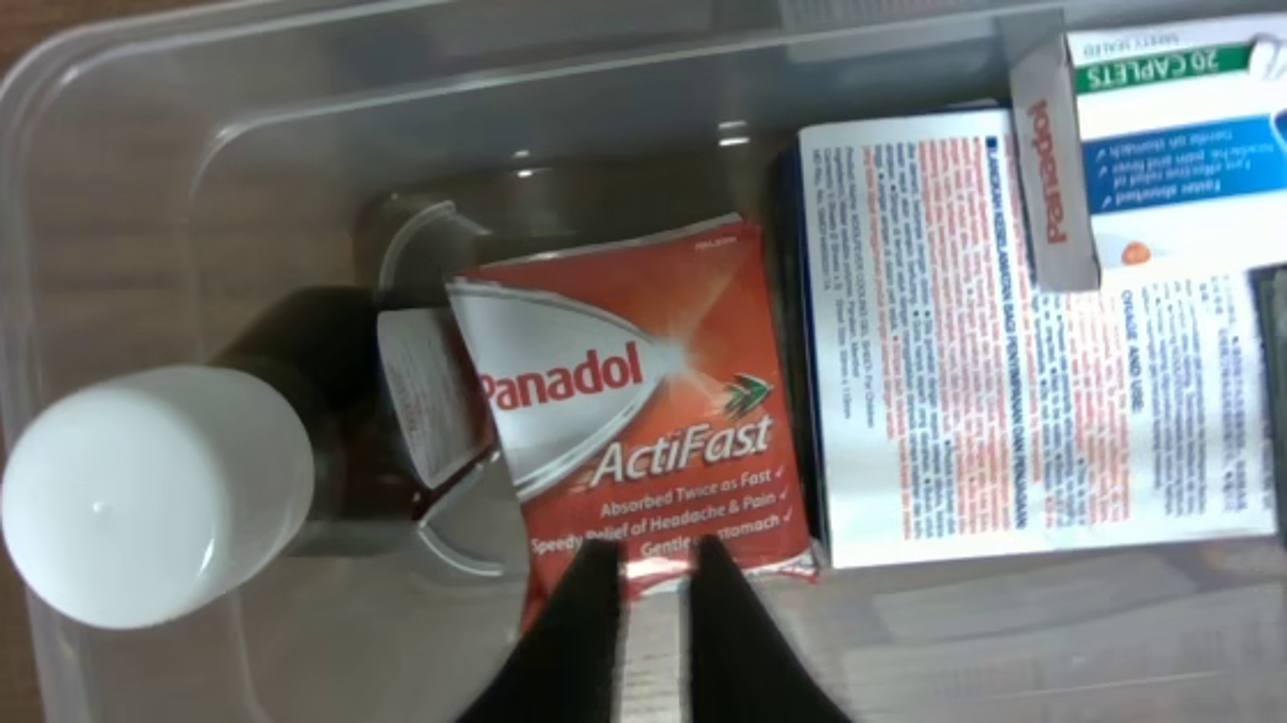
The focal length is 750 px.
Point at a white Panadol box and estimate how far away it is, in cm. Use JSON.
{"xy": [1186, 120], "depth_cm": 14.3}
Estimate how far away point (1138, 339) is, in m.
0.156
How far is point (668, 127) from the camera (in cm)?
18.0
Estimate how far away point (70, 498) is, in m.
0.082
